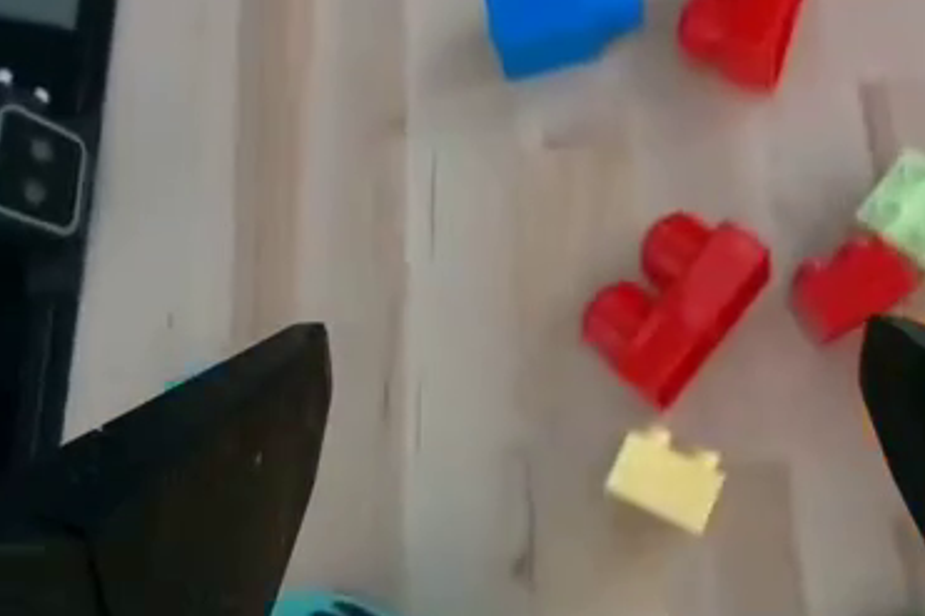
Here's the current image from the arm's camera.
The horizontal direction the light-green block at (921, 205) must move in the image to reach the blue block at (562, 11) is left.
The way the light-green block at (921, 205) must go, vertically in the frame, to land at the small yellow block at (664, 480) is down.
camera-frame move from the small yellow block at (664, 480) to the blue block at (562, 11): 30 mm to the left, 159 mm up and 53 mm forward
